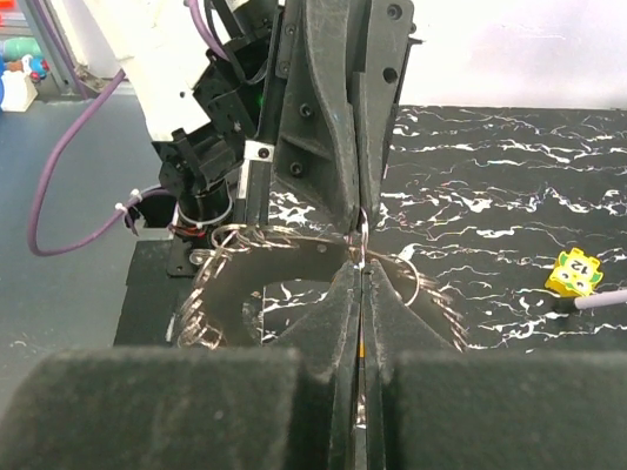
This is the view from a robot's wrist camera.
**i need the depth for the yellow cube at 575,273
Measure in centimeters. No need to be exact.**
56 cm.

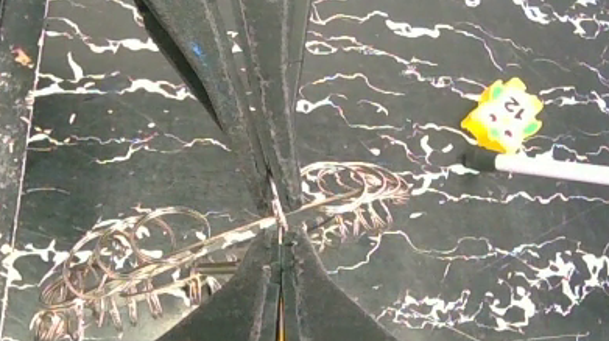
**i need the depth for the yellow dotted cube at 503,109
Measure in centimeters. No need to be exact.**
52 cm.

